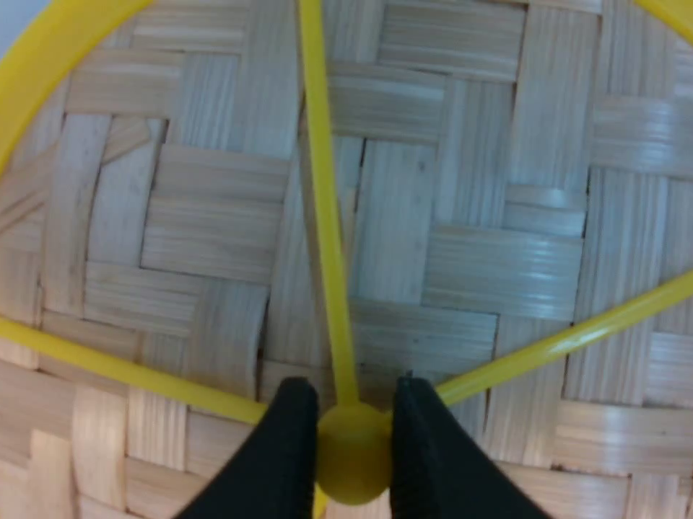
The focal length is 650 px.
**Question:** From this vantage point, how far off is the surface at (634,375)? Use a full sentence.
**Answer:** The surface at (634,375) sits 0.116 meters from the camera.

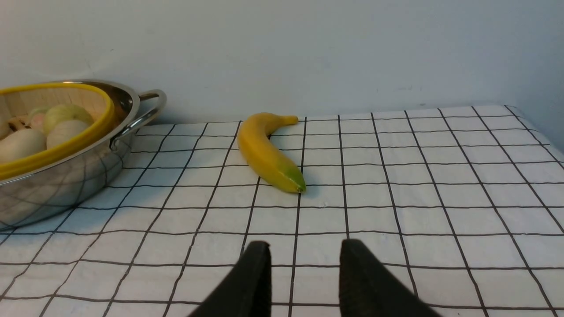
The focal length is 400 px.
**Question:** From this vantage point, how far off is the surface at (31,182)? Use a full sentence.
**Answer:** The surface at (31,182) sits 0.385 meters from the camera.

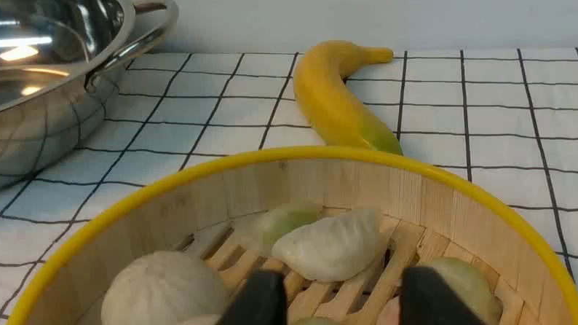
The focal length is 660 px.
**Question:** From this vantage point, how far off is the surface at (218,282)? Use a full sentence.
**Answer:** The surface at (218,282) sits 0.295 meters from the camera.

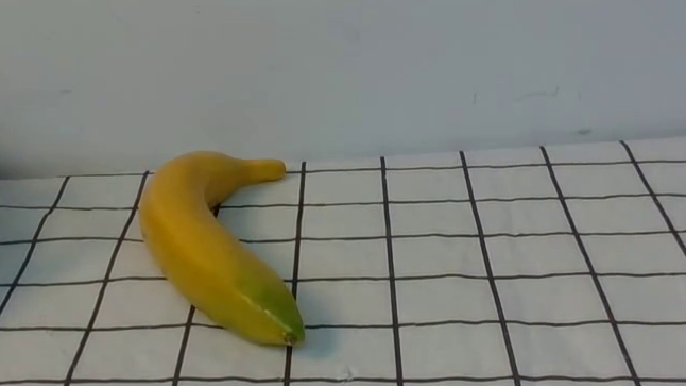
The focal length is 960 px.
**Question:** From this vantage point, how far off is the surface at (589,380)? Use a full sentence.
**Answer:** The surface at (589,380) sits 0.410 meters from the camera.

